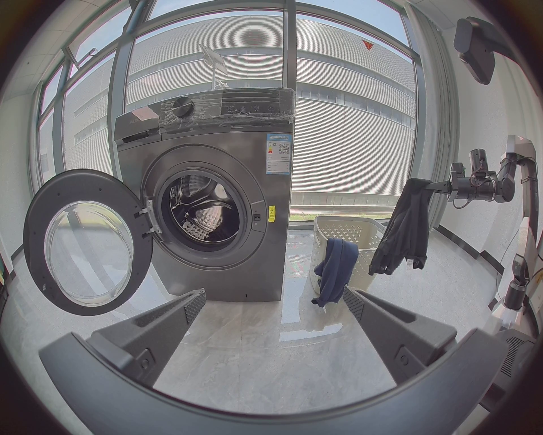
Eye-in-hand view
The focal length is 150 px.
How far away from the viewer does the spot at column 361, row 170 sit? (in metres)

1.208 m

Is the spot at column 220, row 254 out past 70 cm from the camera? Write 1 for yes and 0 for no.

0

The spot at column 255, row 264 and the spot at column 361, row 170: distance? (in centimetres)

127.7 cm

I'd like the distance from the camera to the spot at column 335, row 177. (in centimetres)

122.6 cm

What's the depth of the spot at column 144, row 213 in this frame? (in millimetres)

407 mm

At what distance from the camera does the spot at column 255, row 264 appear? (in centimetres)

53.7 cm

